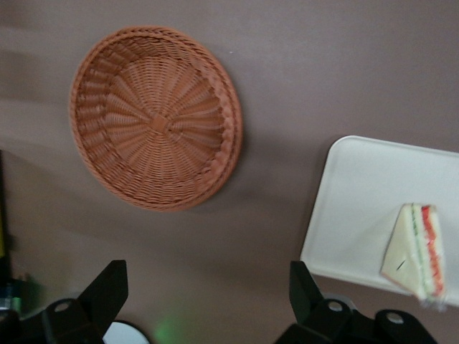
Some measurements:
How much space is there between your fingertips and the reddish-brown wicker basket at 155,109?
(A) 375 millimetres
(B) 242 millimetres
(A)
